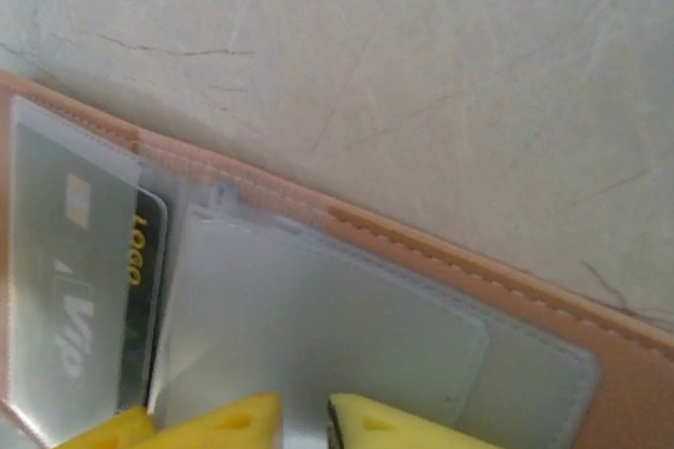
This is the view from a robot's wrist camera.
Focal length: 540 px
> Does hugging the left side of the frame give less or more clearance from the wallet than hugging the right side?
less
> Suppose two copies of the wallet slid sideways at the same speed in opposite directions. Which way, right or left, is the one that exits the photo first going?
left
